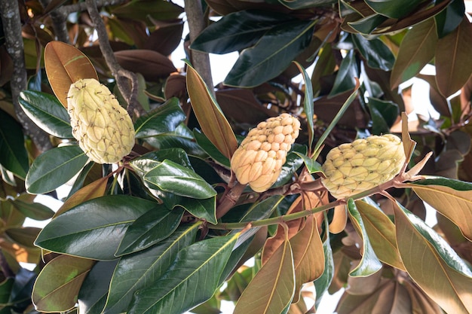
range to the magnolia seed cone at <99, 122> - 836 millimeters.
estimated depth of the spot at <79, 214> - 873 millimeters.
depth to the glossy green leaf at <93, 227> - 872 millimeters.
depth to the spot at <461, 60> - 1126 millimeters.
